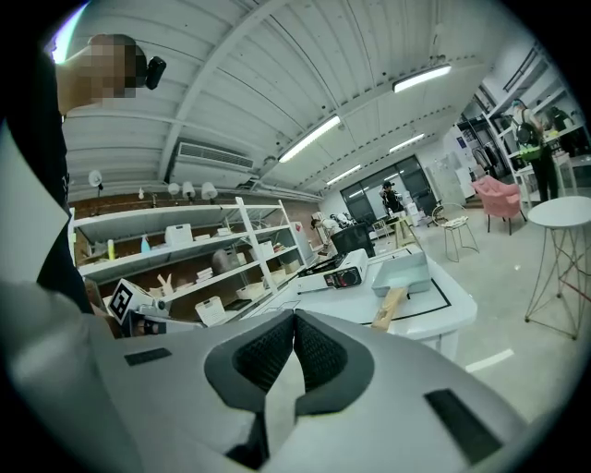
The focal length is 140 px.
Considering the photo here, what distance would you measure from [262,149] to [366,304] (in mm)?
2592

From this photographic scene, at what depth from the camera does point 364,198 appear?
465.8 centimetres

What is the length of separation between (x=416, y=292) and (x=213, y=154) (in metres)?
2.39

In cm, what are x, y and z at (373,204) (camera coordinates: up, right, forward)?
(130.9, 278.9, 459.3)

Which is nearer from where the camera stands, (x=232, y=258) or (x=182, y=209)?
(x=182, y=209)

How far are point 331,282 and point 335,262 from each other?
0.395 ft

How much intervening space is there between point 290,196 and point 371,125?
9.125 feet

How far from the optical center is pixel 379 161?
423.5cm

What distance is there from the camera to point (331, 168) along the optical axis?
3.85 metres

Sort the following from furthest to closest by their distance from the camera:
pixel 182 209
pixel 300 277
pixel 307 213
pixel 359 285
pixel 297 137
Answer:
pixel 307 213, pixel 297 137, pixel 182 209, pixel 300 277, pixel 359 285

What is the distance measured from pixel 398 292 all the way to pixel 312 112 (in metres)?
2.65

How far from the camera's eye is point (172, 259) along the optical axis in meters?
1.36

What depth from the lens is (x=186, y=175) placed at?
1620 millimetres

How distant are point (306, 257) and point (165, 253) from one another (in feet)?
7.84

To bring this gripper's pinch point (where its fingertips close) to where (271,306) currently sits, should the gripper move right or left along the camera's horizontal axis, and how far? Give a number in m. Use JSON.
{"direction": "left", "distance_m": 0.114}

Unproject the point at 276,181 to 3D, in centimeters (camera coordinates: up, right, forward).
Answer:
(165.4, -54.6, 370.3)

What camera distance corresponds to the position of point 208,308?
1133 millimetres

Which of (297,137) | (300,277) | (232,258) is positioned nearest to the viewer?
(300,277)

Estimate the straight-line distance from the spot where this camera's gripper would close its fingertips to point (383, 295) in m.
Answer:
0.34

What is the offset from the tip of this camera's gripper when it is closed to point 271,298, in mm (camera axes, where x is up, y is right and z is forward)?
(-284, -139, 667)

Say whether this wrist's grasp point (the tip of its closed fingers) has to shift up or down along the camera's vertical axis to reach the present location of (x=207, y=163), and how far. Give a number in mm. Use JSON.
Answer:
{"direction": "up", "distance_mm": 1184}

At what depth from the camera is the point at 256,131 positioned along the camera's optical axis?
1824 millimetres

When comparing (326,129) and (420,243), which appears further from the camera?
(420,243)

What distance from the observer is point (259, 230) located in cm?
204.1

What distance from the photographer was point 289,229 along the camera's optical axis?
2756mm

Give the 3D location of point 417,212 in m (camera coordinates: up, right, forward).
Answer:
(0.973, 4.094, 3.790)

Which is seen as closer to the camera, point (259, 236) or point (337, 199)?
point (259, 236)
